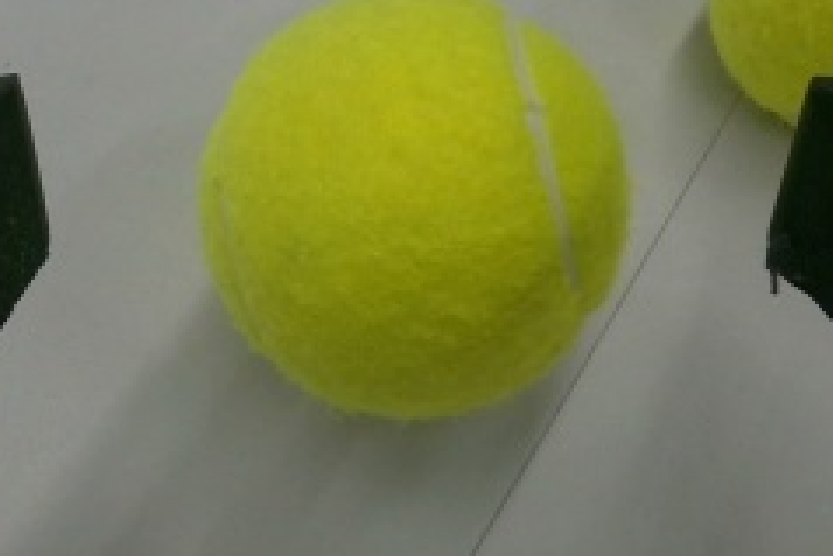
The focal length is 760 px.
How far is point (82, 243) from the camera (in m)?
0.148
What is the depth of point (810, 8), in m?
0.136
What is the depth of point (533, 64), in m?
0.102
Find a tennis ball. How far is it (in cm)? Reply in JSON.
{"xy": [414, 183], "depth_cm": 9.2}
